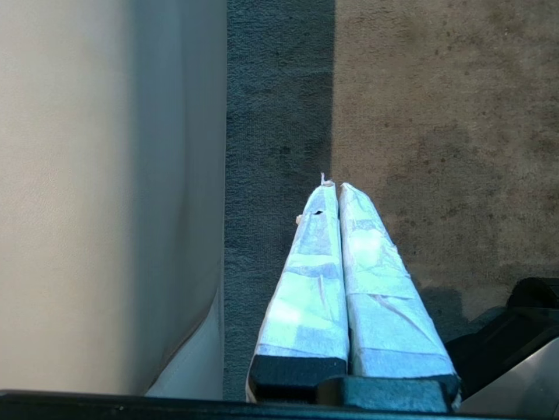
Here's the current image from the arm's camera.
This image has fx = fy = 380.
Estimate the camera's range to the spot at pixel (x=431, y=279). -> ~58.1 cm
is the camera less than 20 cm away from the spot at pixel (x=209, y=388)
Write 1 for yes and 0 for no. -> 0
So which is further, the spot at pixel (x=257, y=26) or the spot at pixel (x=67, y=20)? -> the spot at pixel (x=257, y=26)
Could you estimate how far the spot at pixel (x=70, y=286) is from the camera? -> ~17.4 cm
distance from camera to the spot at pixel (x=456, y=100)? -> ~56.2 cm
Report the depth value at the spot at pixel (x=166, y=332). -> ~22.7 cm
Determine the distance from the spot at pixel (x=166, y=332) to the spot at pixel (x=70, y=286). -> ~7.0 cm
